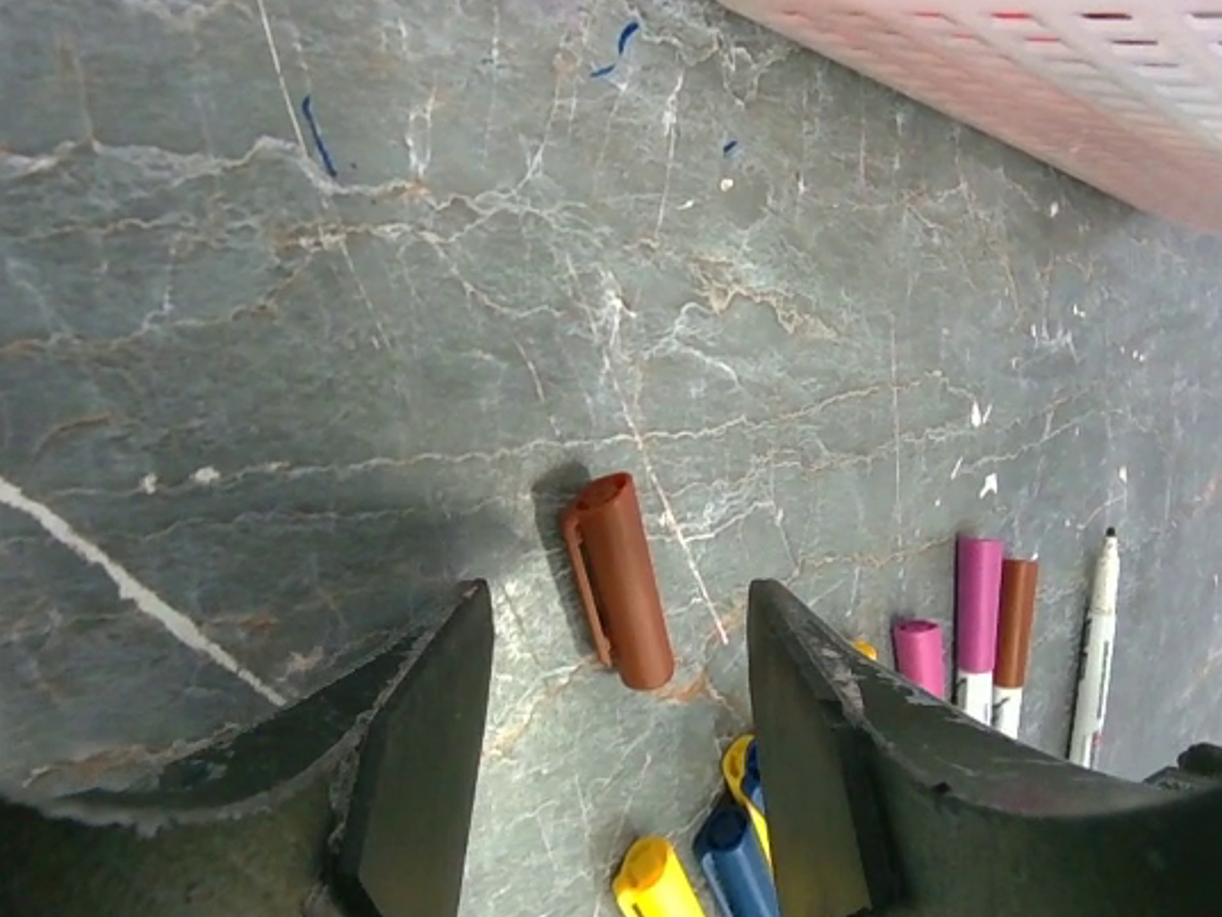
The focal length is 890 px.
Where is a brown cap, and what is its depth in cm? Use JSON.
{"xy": [606, 542], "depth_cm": 15.7}
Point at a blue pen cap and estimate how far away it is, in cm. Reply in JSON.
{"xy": [733, 863], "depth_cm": 19.3}
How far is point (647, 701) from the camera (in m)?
0.18
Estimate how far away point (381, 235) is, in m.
0.13
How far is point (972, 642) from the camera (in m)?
0.26
